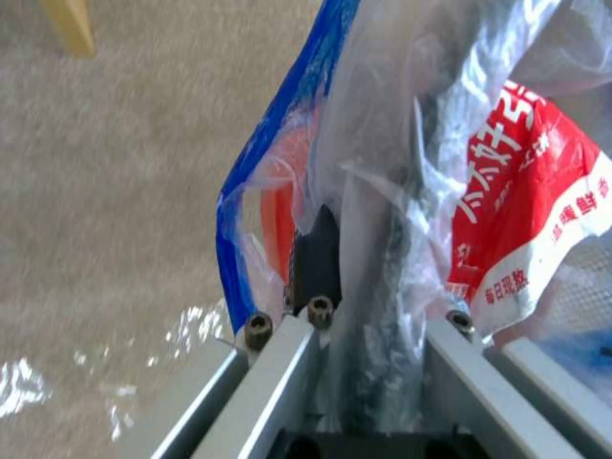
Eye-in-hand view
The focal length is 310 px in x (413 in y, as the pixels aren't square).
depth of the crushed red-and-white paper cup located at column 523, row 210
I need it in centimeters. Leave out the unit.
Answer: 13.3
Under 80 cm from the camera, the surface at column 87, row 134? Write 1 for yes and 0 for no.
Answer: 1
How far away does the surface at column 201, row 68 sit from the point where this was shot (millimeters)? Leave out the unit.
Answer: 478
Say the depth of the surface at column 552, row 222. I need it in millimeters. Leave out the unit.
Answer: 132
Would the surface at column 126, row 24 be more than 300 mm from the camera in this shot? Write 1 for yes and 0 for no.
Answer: 1
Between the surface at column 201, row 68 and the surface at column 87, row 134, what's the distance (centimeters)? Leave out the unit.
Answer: 17.5
